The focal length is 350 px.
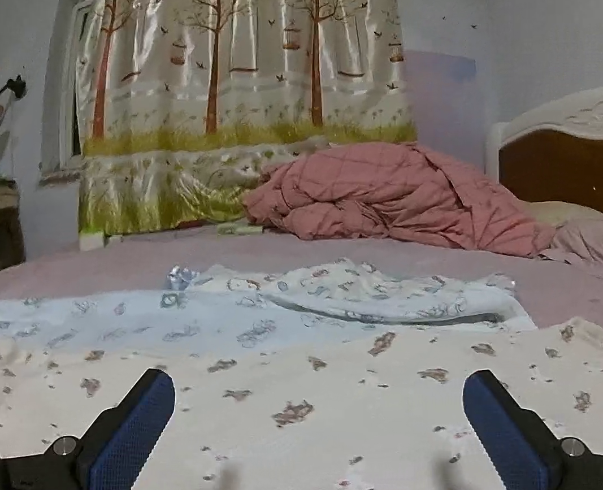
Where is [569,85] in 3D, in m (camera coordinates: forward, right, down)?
(0.940, 1.019, -0.652)

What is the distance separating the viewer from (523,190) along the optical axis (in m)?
1.243

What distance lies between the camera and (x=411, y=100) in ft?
4.727

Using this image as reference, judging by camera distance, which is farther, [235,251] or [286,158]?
[286,158]

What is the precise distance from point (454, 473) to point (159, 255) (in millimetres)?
885

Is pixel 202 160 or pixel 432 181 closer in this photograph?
pixel 432 181

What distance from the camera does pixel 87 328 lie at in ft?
1.295

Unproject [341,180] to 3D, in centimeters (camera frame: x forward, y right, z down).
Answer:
(109.5, 12.5, -20.9)

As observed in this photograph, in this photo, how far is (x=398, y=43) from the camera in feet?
4.512

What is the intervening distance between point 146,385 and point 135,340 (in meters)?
0.305

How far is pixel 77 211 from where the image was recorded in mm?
1373

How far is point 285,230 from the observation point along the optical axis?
3.780 ft

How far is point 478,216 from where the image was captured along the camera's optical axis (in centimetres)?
81.1

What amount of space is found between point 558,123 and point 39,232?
2.337m

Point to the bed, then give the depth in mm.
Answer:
[602,297], 396 mm

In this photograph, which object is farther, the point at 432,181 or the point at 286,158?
the point at 286,158

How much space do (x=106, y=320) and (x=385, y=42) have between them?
5.063ft

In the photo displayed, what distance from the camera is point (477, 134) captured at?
148.7 cm
